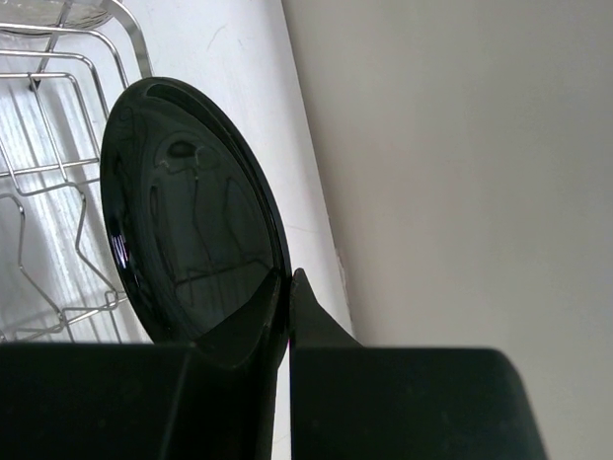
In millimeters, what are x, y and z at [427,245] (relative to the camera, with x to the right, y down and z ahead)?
(142, 18, 452)

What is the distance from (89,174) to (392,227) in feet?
1.080

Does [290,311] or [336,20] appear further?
[336,20]

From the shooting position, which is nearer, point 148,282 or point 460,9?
point 148,282

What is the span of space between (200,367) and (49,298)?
0.308 metres

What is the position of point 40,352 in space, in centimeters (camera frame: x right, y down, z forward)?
(-2.3, 1.1, 3.3)

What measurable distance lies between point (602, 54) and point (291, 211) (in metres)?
0.323

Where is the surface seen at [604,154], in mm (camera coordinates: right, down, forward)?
(246, -62, 318)

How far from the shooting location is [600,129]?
0.315 m

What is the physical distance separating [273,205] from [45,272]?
9.15 inches

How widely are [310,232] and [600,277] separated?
304mm

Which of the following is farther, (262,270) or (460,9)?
(460,9)

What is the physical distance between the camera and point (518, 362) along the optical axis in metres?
0.422

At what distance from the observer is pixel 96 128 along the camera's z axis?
1.022 feet

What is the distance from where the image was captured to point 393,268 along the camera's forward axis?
49.5 cm

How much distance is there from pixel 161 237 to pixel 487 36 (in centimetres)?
33.4

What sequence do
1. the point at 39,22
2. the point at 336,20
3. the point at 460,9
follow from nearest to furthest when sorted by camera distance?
the point at 39,22
the point at 460,9
the point at 336,20

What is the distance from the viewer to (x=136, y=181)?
0.191 metres

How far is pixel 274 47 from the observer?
46.0 centimetres

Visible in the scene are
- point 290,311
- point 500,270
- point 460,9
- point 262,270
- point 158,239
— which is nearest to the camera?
point 290,311

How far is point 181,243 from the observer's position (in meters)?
0.185

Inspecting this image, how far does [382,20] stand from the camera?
0.406m

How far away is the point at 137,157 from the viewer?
0.185 meters
